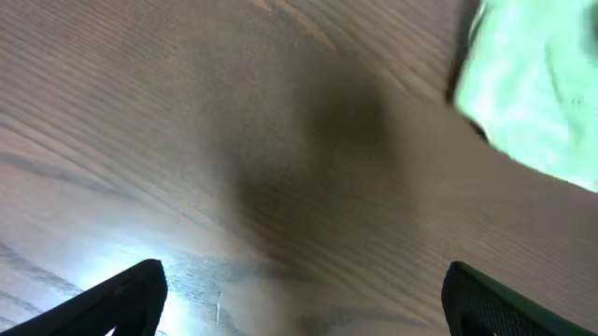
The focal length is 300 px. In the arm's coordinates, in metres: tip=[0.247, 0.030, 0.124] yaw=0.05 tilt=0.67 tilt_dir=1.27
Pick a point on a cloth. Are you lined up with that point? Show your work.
Cloth: at (537, 89)
Where the gripper would land if it went straight down: (251, 242)
Error right in the image ≈ 0.282 m
Error up in the image ≈ 0.151 m
Image right, in the arm's axes = (cos(yaw), sin(yaw)) = (cos(0.05), sin(0.05)) = (0.999, 0.050)
Image up, in the arm's axes = (-sin(yaw), cos(yaw)) = (-0.050, 0.999)
Move = error right * image right + error up * image up = 0.282 * (0.999, 0.050) + 0.151 * (-0.050, 0.999) = (0.274, 0.165) m
Target = tip + move = (0.247, 0.030) + (0.274, 0.165) = (0.521, 0.195) m
Distance to move = sqrt(0.274^2 + 0.165^2) = 0.320 m
Lined up (within 0.02 m)? 0.320 >= 0.02, so no
